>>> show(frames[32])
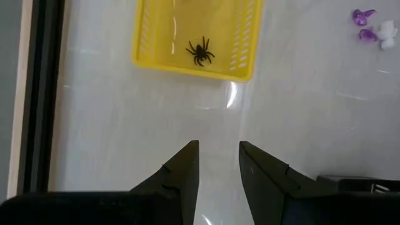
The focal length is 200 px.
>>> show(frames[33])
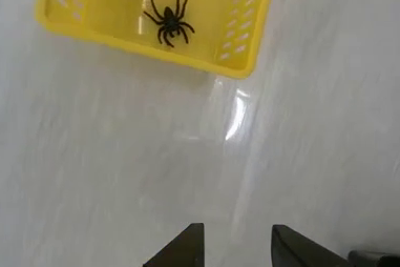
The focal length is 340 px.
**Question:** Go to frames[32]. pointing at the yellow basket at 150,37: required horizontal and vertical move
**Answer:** Left by 0.065 m, up by 0.059 m

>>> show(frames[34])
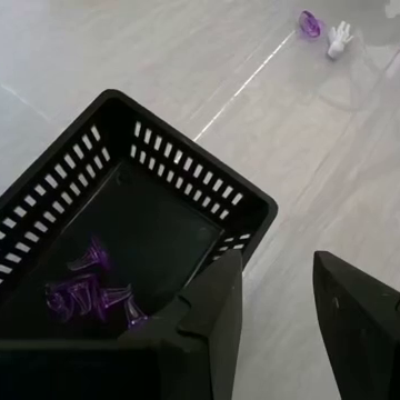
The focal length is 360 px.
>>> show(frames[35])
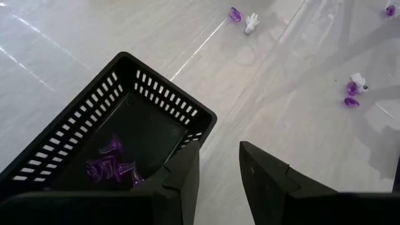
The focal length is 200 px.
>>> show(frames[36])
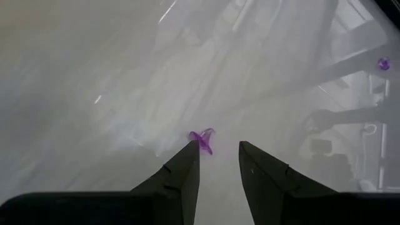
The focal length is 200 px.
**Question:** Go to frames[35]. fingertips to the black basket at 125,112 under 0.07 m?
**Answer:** No

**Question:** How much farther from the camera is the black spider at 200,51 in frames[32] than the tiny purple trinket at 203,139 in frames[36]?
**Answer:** 0.072 m

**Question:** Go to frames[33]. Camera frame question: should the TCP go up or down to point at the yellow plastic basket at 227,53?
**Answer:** Up

